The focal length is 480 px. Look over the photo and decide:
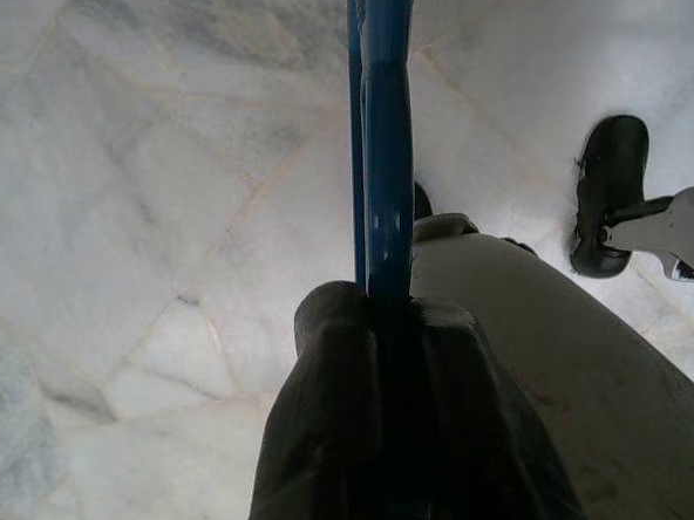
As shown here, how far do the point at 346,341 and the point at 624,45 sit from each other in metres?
0.610

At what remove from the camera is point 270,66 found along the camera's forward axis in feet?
1.818

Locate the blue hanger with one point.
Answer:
[385, 132]

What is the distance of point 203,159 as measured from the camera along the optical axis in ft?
1.929

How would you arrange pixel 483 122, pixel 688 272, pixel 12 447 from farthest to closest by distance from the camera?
pixel 12 447, pixel 483 122, pixel 688 272

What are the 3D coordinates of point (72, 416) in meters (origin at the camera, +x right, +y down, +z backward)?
(-0.431, 0.245, -0.732)

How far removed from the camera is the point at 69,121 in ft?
1.949

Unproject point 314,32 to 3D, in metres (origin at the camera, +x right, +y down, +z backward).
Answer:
(-0.037, -0.261, -0.540)

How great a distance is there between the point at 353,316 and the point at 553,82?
0.556 m

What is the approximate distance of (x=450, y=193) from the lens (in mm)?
571

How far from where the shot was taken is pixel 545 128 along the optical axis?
54.7 centimetres

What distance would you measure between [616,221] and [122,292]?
0.639 metres

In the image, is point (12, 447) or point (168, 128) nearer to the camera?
point (168, 128)

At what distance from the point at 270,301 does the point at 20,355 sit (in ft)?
1.328

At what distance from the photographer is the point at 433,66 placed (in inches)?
21.17

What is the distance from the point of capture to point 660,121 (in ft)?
1.800

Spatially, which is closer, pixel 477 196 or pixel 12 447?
pixel 477 196

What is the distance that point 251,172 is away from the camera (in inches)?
23.07
